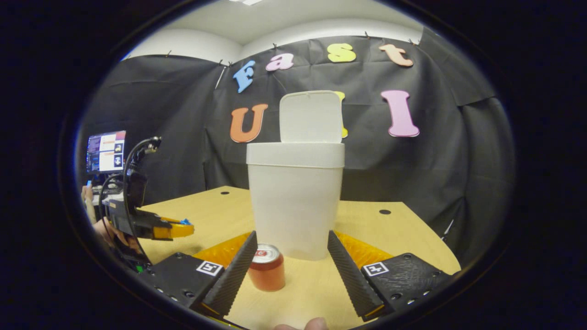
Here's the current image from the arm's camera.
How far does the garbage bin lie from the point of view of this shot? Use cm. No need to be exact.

25

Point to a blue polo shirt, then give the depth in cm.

Not visible

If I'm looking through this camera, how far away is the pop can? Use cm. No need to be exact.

16

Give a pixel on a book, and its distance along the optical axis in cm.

Not in view

